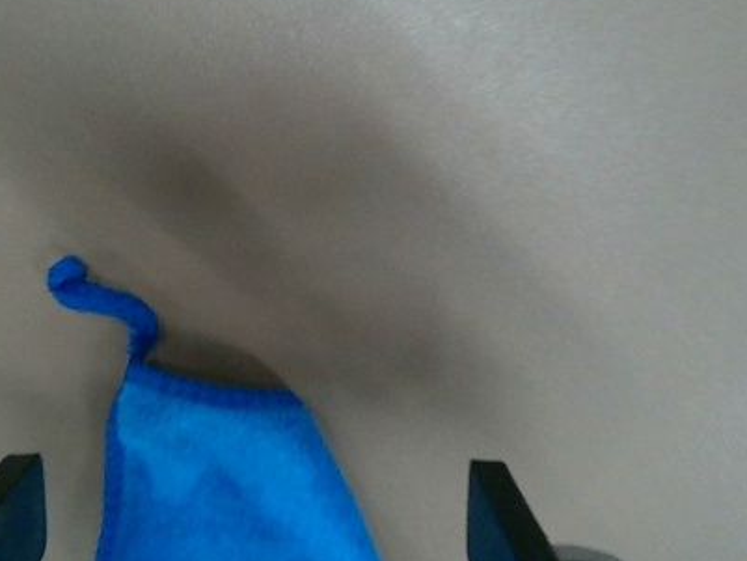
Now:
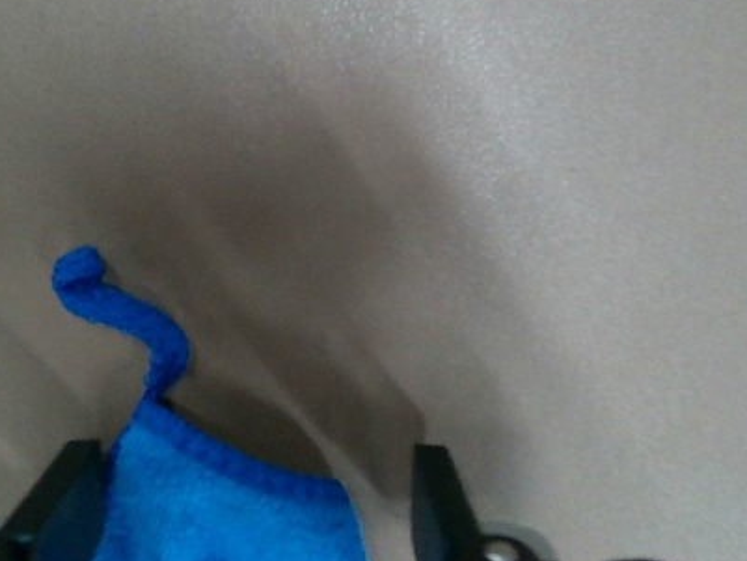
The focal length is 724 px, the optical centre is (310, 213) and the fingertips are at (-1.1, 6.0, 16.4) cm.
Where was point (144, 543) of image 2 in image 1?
[157, 468]
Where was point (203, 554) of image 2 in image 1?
[203, 465]
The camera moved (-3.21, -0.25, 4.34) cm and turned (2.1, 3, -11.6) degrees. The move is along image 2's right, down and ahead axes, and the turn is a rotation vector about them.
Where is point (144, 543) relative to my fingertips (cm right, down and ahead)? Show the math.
In image 1: (157, 468)
Lens distortion: small
Without the rotation = (157, 468) rotated by (-2.1, -3, 11.6) degrees = (62, 461)
Shift in x = 62 - 144 = -82 px
Pixels from centre = 62 - 310 = -248 px
Depth = (focal length · move right - pixels from centre · move ahead) / shift = (724 · (-3.21) - (-248) · 4.34) / (-82) = (-2324.04 - (-1076.32)) / (-82) = -1247.72 / (-82) = 15.2 cm
Right of the camera = (x - centre x) · depth / focal length = (144 - 310) · 15.2 / 724 = -3.5 cm
Down from the camera = (y - centre y) · depth / focal length = (543 - 213) · 15.2 / 724 = 6.9 cm
From the fingertips = (right, down, depth) - fingertips = (-3.5, 6.9, 15.2) - (-1.1, 6.0, 16.4) = (-2.4, 0.9, -1.2) cm
Would the fingertips close on that exact spot? maybe
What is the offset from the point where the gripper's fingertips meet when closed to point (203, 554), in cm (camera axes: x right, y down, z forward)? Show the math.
In image 1: (203, 465)
Lens distortion: small
Without the rotation = (203, 465) rotated by (-2.1, -3, 11.6) degrees = (110, 467)
Shift in x = 110 - 203 = -93 px
Pixels from centre = 110 - 310 = -200 px
Depth = (focal length · move right - pixels from centre · move ahead) / shift = (724 · (-3.21) - (-200) · 4.34) / (-93) = (-2324.04 - (-868)) / (-93) = -1456.04 / (-93) = 15.7 cm
Right of the camera = (x - centre x) · depth / focal length = (203 - 310) · 15.7 / 724 = -2.3 cm
Down from the camera = (y - centre y) · depth / focal length = (554 - 213) · 15.7 / 724 = 7.4 cm
From the fingertips = (right, down, depth) - fingertips = (-2.3, 7.4, 15.7) - (-1.1, 6.0, 16.4) = (-1.2, 1.4, -0.7) cm
Would the fingertips close on that exact spot? maybe
